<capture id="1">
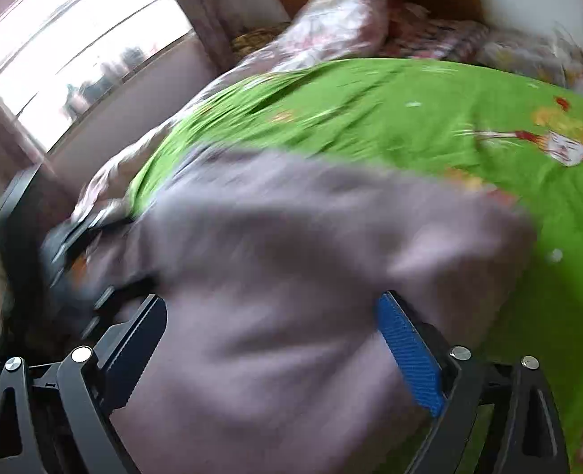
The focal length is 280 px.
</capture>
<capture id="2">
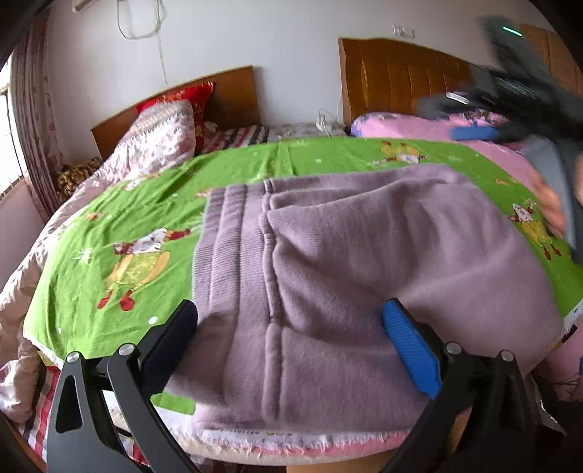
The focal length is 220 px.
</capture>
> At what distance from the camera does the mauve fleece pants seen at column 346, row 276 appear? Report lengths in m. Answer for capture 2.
0.114
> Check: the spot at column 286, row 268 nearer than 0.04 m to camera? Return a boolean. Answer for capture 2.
false
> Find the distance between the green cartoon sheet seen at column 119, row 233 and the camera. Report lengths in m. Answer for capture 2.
0.288
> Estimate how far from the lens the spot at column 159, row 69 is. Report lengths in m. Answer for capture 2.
1.076
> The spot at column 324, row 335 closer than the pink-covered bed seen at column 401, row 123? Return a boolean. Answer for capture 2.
true
